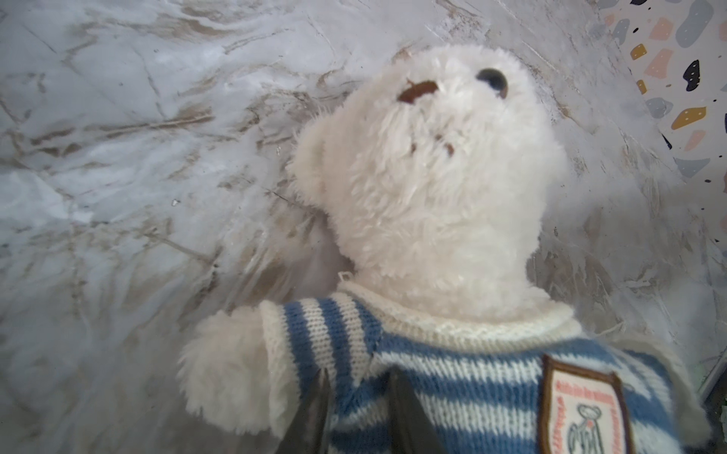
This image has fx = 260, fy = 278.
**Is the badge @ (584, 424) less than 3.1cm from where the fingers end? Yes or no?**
no

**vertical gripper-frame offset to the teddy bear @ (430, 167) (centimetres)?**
7 up

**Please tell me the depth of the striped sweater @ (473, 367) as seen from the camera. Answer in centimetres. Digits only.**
8

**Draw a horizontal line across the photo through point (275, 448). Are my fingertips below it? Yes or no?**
no

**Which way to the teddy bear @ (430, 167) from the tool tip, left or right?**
right

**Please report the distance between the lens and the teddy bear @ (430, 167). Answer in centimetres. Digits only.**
9

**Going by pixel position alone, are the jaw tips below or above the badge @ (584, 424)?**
above

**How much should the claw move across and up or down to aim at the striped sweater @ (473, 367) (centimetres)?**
4 to the right / 2 up

